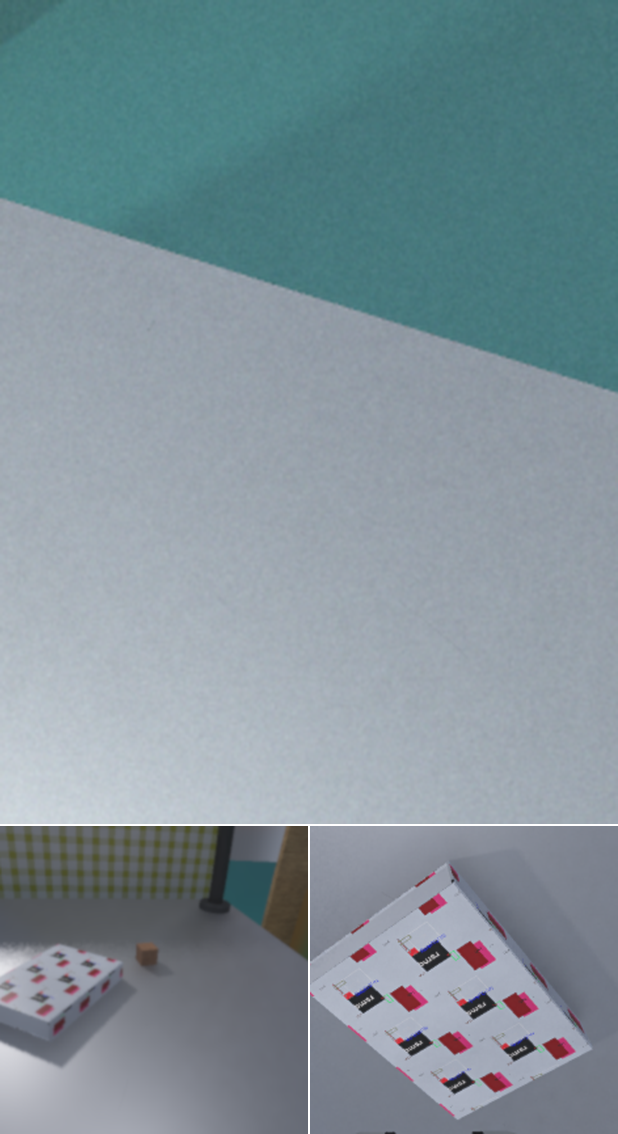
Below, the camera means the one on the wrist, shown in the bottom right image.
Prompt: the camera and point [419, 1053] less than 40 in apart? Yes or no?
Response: Yes.

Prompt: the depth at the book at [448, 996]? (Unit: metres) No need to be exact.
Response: 0.42 m.

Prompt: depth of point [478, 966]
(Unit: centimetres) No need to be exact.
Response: 41 cm.

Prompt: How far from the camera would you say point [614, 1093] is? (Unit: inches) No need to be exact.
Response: 22 in.

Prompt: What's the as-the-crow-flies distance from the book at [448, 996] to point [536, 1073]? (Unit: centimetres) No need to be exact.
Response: 11 cm.

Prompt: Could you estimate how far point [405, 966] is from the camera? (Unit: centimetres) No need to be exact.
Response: 40 cm.

